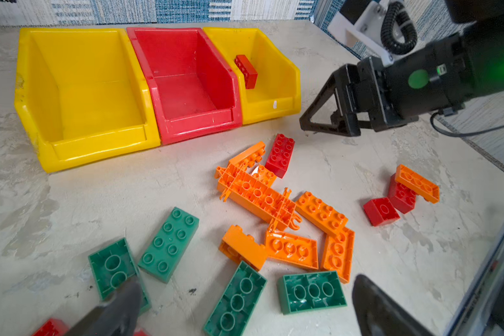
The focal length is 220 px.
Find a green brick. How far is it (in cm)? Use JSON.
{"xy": [225, 325], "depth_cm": 19.3}
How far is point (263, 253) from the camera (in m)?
0.223
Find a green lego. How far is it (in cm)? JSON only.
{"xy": [308, 291], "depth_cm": 22.0}
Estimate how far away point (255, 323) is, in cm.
21.4
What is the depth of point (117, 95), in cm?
34.2
